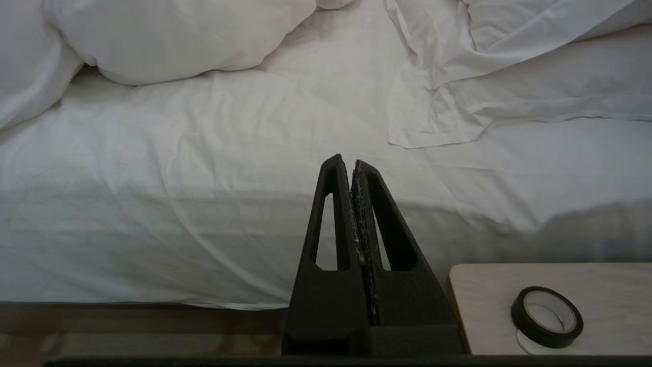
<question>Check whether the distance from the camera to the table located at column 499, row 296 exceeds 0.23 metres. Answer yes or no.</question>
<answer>Yes.</answer>
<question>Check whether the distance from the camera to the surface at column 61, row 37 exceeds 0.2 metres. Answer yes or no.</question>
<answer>Yes.</answer>
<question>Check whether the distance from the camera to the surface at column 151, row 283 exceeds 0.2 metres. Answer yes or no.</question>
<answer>Yes.</answer>
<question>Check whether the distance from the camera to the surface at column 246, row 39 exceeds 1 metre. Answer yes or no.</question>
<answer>No.</answer>
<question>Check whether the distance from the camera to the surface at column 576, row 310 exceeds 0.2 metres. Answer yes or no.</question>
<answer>Yes.</answer>
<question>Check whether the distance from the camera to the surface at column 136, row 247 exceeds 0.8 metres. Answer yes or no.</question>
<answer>No.</answer>
